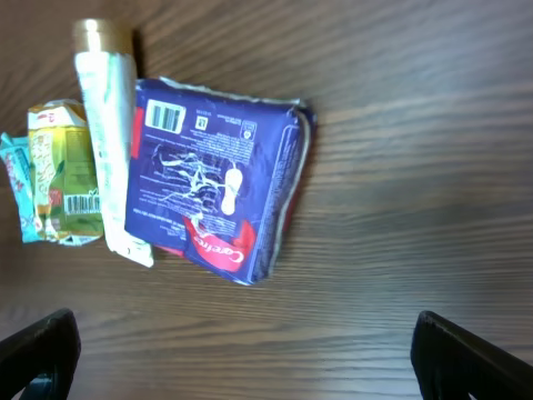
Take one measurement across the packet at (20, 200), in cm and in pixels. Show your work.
Real size ≈ 11.6 cm
Opposite edges: (12, 137), (26, 243)
Size in pixels = √((26 − 12)² + (243 − 137)²) = 107 px
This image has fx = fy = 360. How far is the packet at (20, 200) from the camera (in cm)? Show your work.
Distance from the camera = focal length × real size / size in pixels = 360 × 11.6 / 107 = 39.0 cm
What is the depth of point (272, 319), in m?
0.306
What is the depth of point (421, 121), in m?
0.229
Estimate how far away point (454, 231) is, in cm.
23.1
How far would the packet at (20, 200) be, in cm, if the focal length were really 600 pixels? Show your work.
Distance from the camera = focal length × real size / size in pixels = 600 × 11.6 / 107 = 65.0 cm
